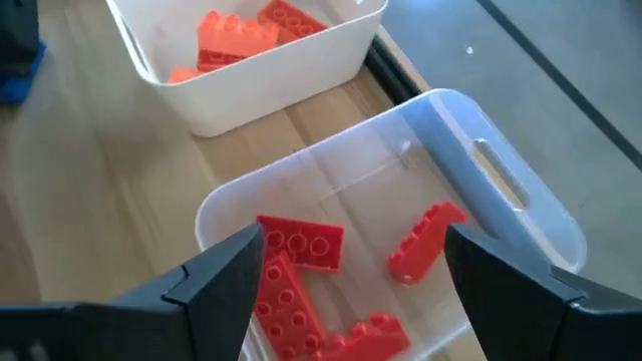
If this photo were rotated 90 degrees clockwise, would the blue block at (14, 84) end up below or above the red block at (411, 261)?
a) below b) above
b) above
Dragging a cursor across the photo from the right edge to the left edge, which would it pass first, the red block at (411, 261) or the blue block at (14, 84)?
a) the blue block b) the red block
b) the red block
Of the left or right border of the picture, which does the bin at (428, 154) sit away from?
a) left b) right
a) left
